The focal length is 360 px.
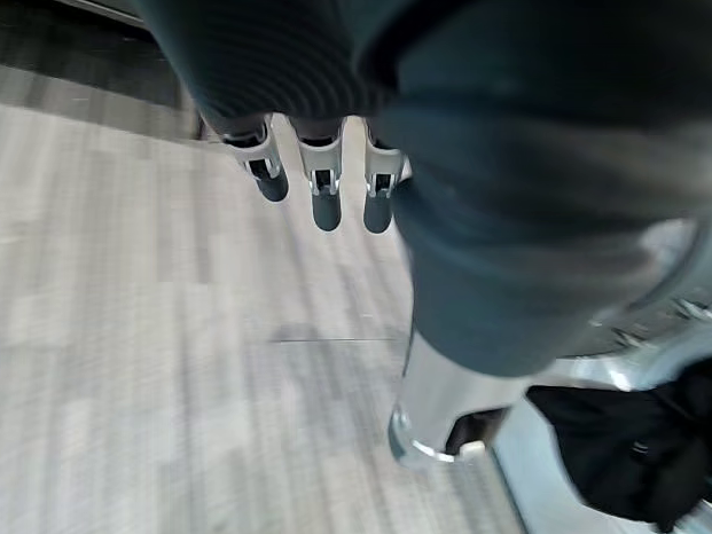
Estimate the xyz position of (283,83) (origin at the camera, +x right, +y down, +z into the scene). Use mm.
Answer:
(-14, -36, 72)

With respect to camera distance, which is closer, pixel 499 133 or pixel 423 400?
pixel 499 133

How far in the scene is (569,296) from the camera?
2.97 inches

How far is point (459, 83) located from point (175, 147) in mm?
887

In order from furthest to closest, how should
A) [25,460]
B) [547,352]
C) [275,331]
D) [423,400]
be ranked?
1. [275,331]
2. [25,460]
3. [423,400]
4. [547,352]

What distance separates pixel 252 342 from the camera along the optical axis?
62.5 centimetres

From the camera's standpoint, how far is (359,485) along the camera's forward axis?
1.890 feet

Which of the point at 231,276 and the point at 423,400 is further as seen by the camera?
the point at 231,276

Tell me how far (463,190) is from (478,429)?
0.099 m

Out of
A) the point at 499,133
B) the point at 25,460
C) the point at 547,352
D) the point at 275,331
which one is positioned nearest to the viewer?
the point at 499,133

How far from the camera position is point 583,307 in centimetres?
7.9

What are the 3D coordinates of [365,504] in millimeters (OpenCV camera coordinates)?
(15, 386, 561)

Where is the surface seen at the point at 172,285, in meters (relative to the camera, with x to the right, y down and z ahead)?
(-0.307, 0.033, 0.605)

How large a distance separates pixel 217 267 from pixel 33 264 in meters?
0.255

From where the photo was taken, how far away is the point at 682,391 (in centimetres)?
55.0

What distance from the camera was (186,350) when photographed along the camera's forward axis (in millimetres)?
552

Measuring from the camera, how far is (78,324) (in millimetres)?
494

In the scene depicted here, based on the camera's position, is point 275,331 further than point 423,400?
Yes

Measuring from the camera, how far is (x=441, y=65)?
0.054m

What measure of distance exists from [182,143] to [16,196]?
343mm

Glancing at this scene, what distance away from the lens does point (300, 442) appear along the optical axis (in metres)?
0.564

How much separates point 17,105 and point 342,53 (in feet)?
2.871

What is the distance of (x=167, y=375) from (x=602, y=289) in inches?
22.42
